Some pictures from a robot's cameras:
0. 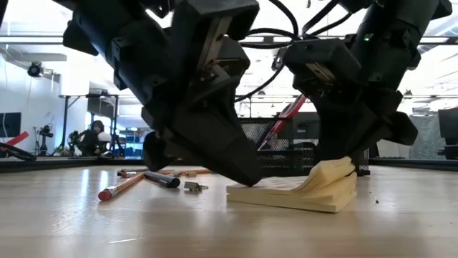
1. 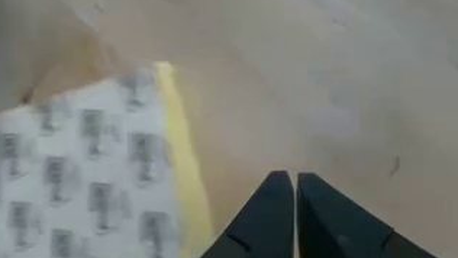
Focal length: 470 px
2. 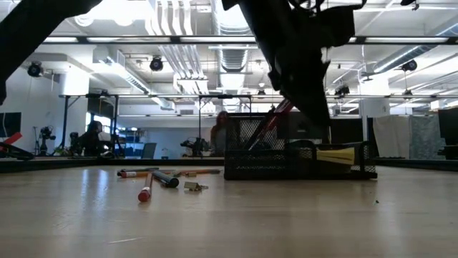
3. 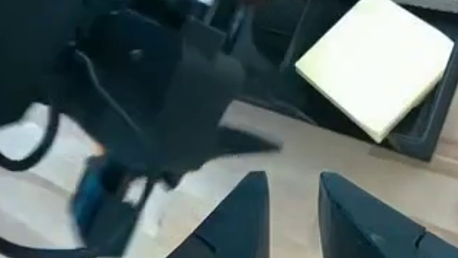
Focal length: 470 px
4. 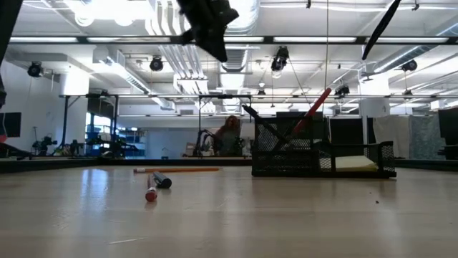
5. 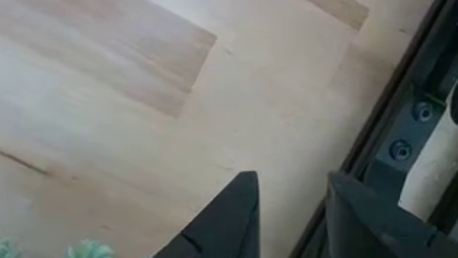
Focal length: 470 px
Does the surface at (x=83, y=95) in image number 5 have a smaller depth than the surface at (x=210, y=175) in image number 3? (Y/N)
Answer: Y
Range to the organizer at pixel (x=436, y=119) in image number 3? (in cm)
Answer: 29.2 cm
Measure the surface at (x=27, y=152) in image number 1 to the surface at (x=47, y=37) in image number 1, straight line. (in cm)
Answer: 3.7 cm
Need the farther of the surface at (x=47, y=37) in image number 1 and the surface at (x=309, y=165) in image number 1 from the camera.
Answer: the surface at (x=47, y=37) in image number 1
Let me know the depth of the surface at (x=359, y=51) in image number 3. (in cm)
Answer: 30.9 cm
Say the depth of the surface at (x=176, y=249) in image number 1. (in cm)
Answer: 13.4 cm
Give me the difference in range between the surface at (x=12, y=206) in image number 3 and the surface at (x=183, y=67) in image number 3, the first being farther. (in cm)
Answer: 33.1 cm
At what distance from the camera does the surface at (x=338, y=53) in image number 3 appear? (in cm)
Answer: 31.4 cm
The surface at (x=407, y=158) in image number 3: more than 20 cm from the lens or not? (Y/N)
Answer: Y
